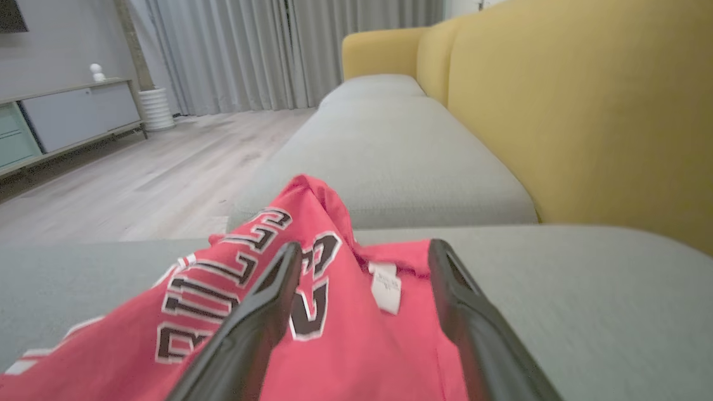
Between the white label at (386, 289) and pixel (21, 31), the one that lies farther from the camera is pixel (21, 31).
